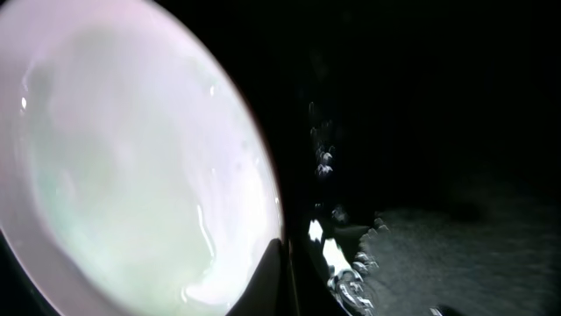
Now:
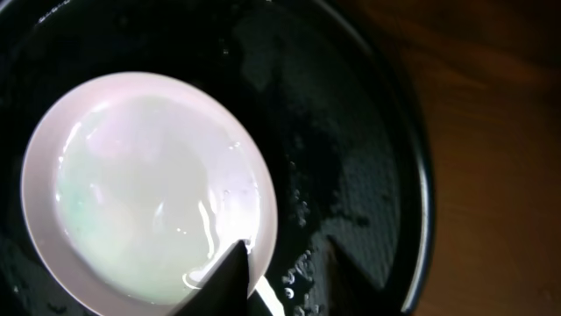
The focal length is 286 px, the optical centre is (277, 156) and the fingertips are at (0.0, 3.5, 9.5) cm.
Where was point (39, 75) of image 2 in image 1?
out of view
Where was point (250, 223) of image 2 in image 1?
[254, 217]
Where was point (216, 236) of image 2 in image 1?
[210, 236]
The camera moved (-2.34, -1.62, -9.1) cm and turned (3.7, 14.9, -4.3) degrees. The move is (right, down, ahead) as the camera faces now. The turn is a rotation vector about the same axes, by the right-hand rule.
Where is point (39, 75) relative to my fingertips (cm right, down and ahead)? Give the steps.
Same point in image 1: out of view, so can't triangulate
Estimated depth: about 21.2 cm
Right of the camera: about -18.0 cm
Down from the camera: about -6.1 cm
Offset = (right, down, depth) - fingertips = (-18.0, -6.1, 21.2) - (0.0, 3.5, 9.5) = (-18.0, -9.6, 11.7) cm
Between the fingers? no
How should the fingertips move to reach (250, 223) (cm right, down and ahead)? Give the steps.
Same point in image 1: (254, 217)
Lens distortion: small
Corrected for the turn = (254, 217) rotated by (-3.7, -14.9, 4.3) degrees = (169, 236)
Disparity in x = 169 - 250 = -81 px
Pixels from centre = 169 - 277 = -108 px
Depth = (focal length * move right - pixels from centre * move ahead) / disparity = (286 * (-2.34) - (-108) * (-9.1)) / (-81) = (-669.24 - 982.8) / (-81) = -1652.04 / (-81) = 20.4 cm
Right of the camera = (x - centre x) * depth / focal length = (250 - 277) * 20.4 / 286 = -1.9 cm
Down from the camera = (y - centre y) * depth / focal length = (223 - 156) * 20.4 / 286 = 4.8 cm
Offset = (right, down, depth) - fingertips = (-1.9, 4.8, 20.4) - (0.0, 3.5, 9.5) = (-1.9, 1.3, 10.9) cm
Between the fingers? no
